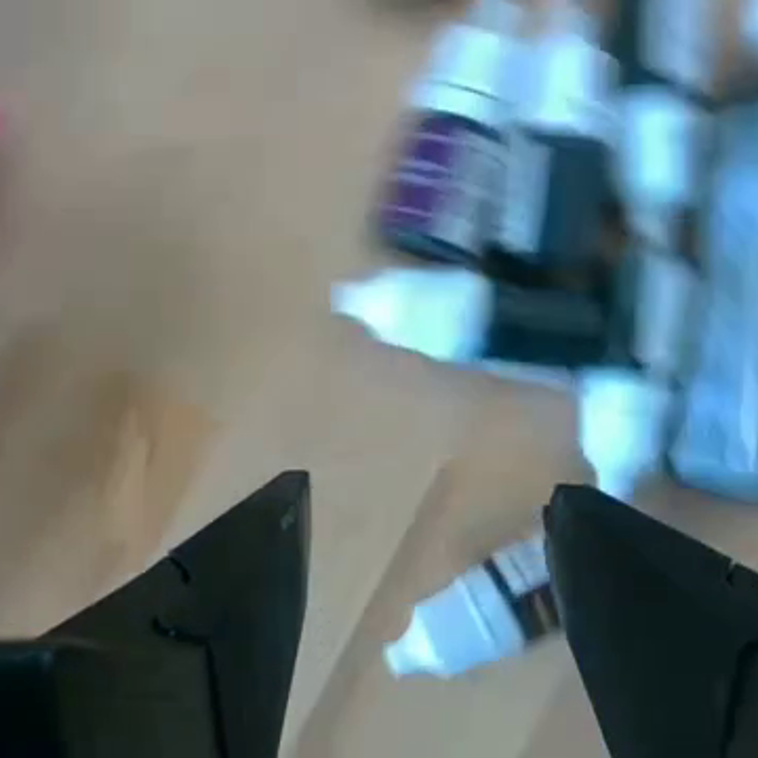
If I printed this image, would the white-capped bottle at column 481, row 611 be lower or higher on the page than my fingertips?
Lower
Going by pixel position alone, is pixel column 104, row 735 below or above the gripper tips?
Below
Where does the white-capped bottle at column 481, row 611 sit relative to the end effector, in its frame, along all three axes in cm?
Right by 1.2 centimeters, then down by 3.2 centimeters, then forward by 1.3 centimeters
